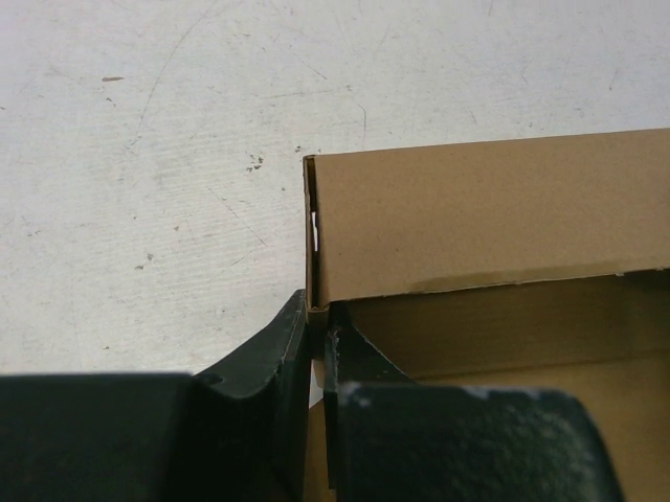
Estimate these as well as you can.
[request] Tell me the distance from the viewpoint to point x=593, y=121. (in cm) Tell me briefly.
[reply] Looks like 25.8cm.
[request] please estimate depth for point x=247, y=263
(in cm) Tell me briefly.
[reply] The camera is 20.6cm from point x=247, y=263.
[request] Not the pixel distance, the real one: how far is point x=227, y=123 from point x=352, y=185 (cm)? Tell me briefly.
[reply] Approximately 14.8cm.
